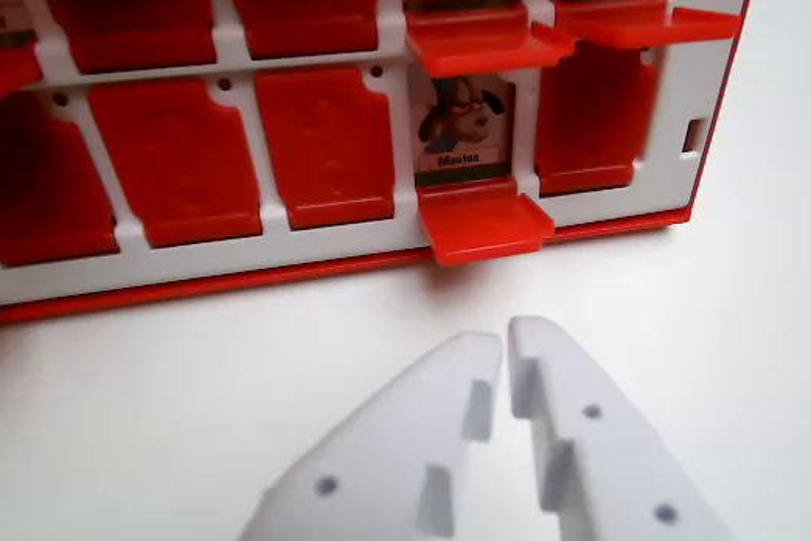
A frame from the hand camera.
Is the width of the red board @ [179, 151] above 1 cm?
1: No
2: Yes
2
